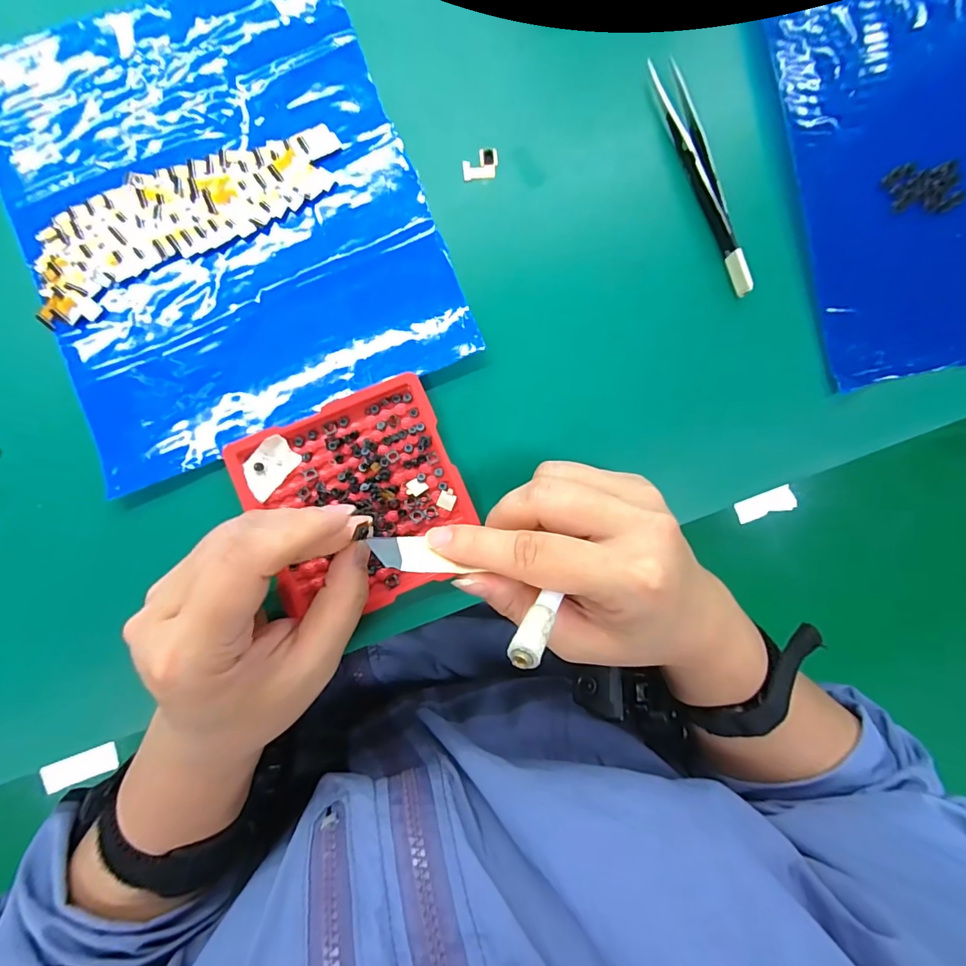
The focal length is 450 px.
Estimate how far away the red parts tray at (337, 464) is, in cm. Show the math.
Edge pixels: (276, 585), (473, 503)
Real span across the line of sight: about 10.5 cm
Span in pixels = sqrt((473 - 276)^2 + (585 - 503)^2) = 213 px
Distance from the camera = focal length * real span / span in pixels = 450 * 10.5 / 213 = 22.2 cm
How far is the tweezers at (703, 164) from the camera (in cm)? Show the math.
Edge pixels: (651, 61), (741, 298)
Real span across the line of sight: about 12.9 cm
Span in pixels = sqrt((741 - 651)^2 + (298 - 61)^2) = 254 px
Distance from the camera = focal length * real span / span in pixels = 450 * 12.9 / 254 = 22.9 cm
